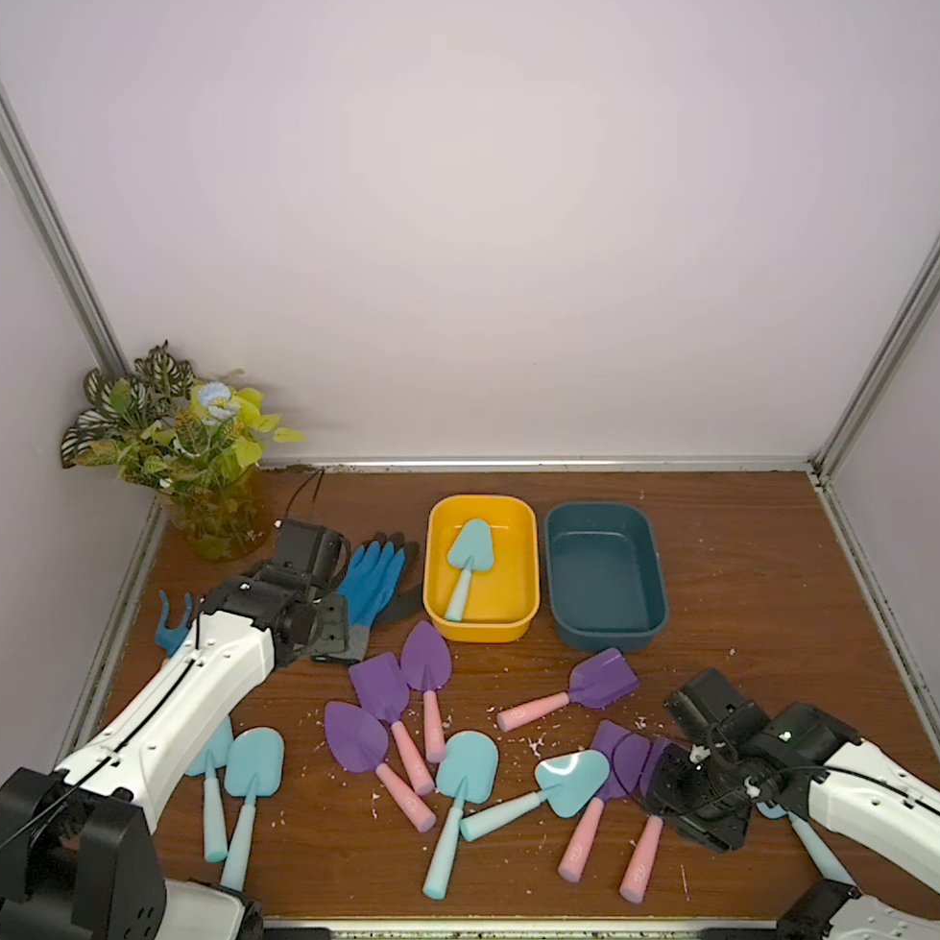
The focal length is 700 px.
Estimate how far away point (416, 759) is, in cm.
87.3
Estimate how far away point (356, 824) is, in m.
0.856
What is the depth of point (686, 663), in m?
0.996
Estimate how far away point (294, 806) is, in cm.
86.2
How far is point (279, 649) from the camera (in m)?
0.604
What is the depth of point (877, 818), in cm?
50.6
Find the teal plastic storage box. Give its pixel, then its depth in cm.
(602, 561), 108.9 cm
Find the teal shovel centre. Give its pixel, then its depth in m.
(467, 766), 0.884 m
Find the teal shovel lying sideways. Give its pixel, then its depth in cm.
(566, 782), 86.8 cm
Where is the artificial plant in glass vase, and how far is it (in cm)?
(193, 437), 99.6 cm
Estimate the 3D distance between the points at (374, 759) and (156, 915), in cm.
43.9
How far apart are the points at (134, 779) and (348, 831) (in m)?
0.462
